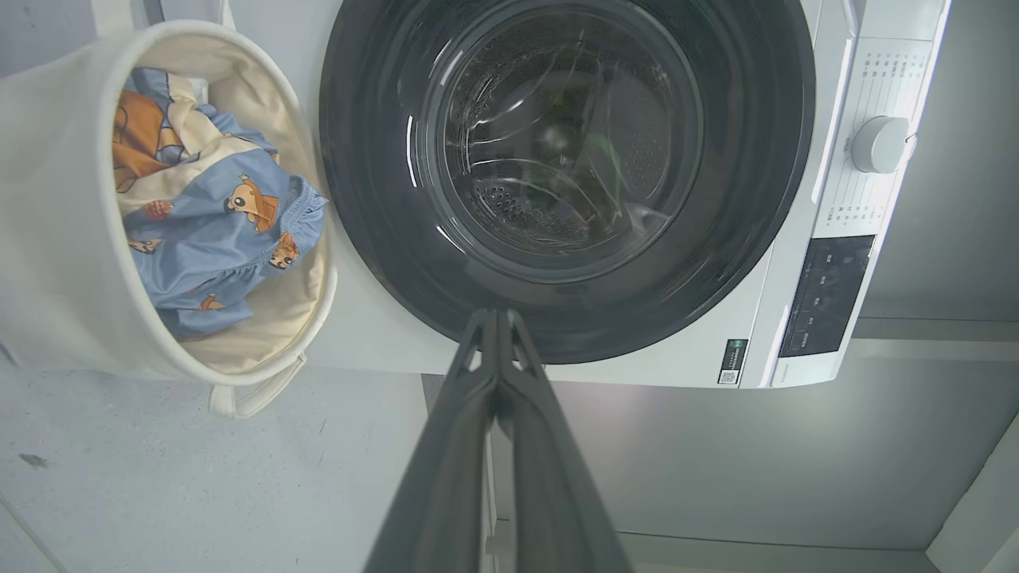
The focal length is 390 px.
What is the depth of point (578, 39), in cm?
39.3
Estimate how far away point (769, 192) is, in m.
0.372
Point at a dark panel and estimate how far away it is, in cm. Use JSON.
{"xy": [825, 295], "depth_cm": 44.3}
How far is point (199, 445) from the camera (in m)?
0.541
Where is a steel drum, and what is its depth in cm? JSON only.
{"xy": [558, 207], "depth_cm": 46.6}
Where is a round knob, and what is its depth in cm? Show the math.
Pixel: (880, 145)
Edges: (869, 173), (883, 115)
Apparent span = sqrt((883 - 869)**2 + (173 - 115)**2) = 60 px
Physical span ~ 5.5 cm
Distance from the camera = focal length * physical span / apparent span = 390 * 5.5 / 60 = 35.8 cm
